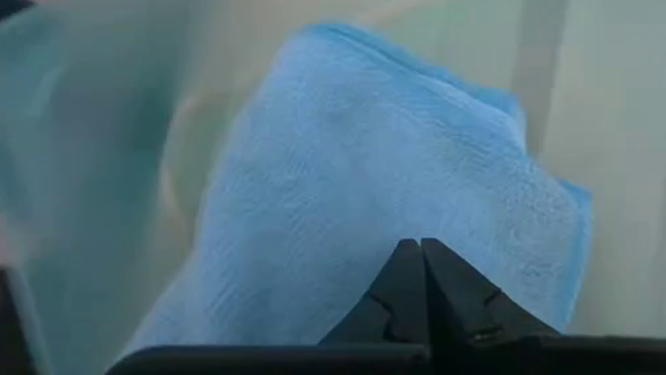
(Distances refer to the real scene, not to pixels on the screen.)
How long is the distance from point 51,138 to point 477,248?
0.171m

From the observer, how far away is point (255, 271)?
5.32 inches

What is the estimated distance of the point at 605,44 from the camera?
0.479 feet

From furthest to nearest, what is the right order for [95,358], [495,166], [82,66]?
1. [82,66]
2. [95,358]
3. [495,166]

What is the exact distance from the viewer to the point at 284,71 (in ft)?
0.474

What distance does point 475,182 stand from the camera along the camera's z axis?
0.434 ft

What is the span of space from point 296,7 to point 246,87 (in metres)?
0.037

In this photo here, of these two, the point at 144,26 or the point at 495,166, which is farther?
the point at 144,26

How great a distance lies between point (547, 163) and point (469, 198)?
3.8 centimetres

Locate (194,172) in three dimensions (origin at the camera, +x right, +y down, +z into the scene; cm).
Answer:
(-5.3, -0.6, 17.3)

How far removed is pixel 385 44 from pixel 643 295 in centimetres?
12.1

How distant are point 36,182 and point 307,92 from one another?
0.119 m

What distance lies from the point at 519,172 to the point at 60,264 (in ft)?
0.563

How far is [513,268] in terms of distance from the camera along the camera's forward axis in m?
0.127

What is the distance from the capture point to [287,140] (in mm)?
140

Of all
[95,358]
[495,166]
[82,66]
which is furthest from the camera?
[82,66]

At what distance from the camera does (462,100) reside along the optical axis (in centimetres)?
13.8

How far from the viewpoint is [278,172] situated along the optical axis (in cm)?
13.9

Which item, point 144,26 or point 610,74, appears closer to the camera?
point 610,74

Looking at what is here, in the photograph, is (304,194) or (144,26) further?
(144,26)

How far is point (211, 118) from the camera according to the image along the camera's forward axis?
0.174 meters

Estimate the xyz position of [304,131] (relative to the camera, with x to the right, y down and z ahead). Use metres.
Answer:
(-0.009, -0.018, 0.140)

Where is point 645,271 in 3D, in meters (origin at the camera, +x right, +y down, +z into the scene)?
(0.105, 0.028, 0.137)
